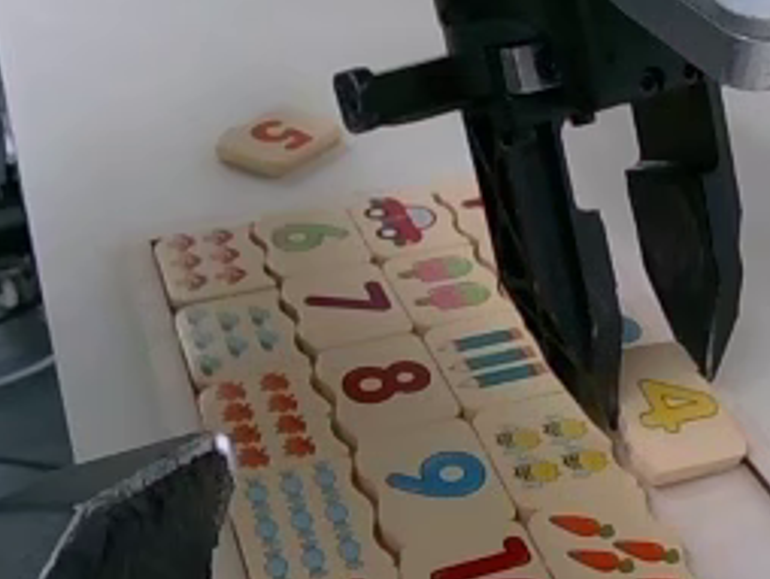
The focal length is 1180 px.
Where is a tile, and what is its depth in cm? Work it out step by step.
Pixel: (680, 431)
Edges: (621, 424), (716, 400)
Span in pixels = √((716 − 621)² + (424 − 400)²) = 98 px
Real span ≈ 2.4 cm
Distance from the camera = focal length × real span ÷ span in pixels = 1180 × 2.4 ÷ 98 = 28.9 cm
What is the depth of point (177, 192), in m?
0.370
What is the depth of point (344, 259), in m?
0.328
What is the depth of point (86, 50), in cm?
45.5
